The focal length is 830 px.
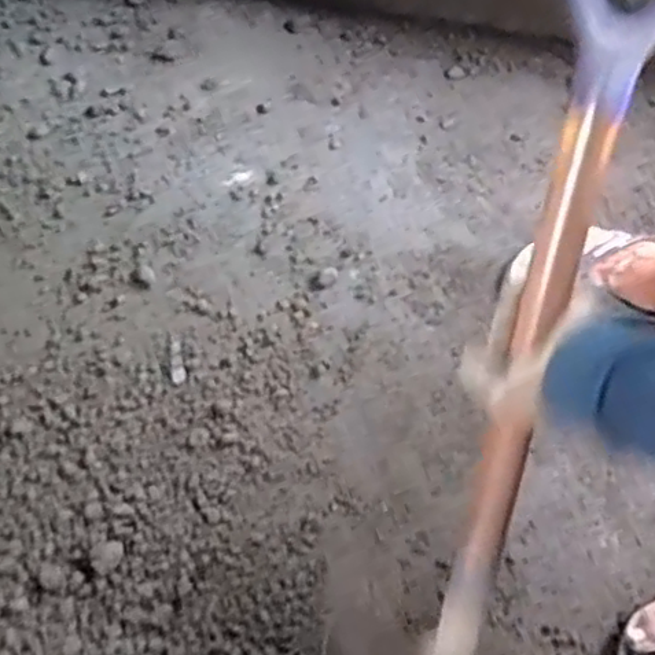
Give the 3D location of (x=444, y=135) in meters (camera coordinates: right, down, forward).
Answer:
(0.149, -0.246, 1.019)

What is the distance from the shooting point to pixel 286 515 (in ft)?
3.014

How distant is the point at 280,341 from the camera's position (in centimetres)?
95.9

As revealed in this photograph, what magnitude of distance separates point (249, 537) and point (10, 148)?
0.540 metres

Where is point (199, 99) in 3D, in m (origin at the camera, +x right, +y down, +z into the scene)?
(-0.162, -0.294, 1.032)

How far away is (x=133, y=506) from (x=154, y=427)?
0.080 m

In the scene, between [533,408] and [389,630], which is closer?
[533,408]

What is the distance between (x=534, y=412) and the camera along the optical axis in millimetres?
625

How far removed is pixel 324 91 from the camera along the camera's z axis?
1034 mm

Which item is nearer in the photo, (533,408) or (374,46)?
(533,408)

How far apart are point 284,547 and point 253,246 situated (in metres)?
0.333

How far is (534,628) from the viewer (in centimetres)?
89.7

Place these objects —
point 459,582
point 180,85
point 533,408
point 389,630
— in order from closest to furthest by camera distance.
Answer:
point 533,408 < point 459,582 < point 389,630 < point 180,85

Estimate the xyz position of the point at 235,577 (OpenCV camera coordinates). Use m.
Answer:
(-0.091, 0.246, 0.898)

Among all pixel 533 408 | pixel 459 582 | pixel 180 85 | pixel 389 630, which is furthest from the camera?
pixel 180 85

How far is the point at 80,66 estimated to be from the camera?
1.041 metres

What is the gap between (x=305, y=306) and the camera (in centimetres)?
96.8

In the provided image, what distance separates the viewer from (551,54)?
1.050 meters

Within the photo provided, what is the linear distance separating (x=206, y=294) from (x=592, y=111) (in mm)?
539

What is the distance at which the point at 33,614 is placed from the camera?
0.865 meters

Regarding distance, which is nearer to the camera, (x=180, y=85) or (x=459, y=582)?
(x=459, y=582)

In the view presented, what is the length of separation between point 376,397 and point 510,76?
456mm

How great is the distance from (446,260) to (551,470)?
10.29 inches
